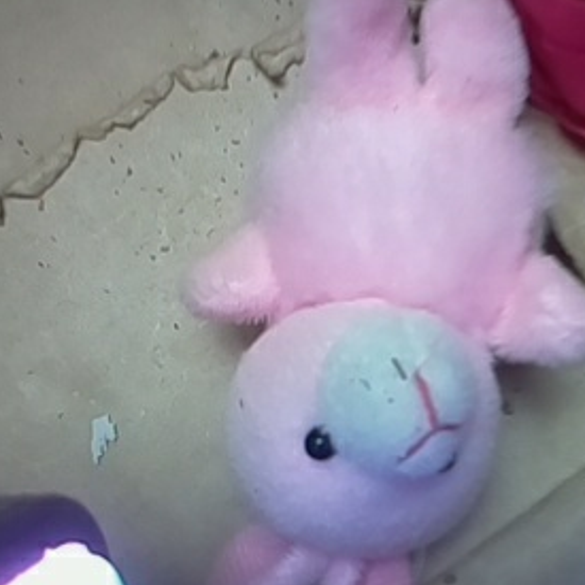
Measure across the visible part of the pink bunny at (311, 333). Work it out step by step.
True size ≈ 4.4 cm
Edge pixels: (189, 283), (498, 410)
Size in pixels = √((498 - 189)² + (410 - 283)²) = 334 px
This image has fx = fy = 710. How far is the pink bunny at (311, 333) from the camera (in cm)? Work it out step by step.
Depth = focal length × true size / size in pixels = 710 × 4.4 / 334 = 9.4 cm
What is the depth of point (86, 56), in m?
0.116
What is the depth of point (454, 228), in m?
0.088
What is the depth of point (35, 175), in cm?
11.2
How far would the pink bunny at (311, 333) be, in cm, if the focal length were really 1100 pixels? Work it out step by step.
Depth = focal length × true size / size in pixels = 1100 × 4.4 / 334 = 14.5 cm
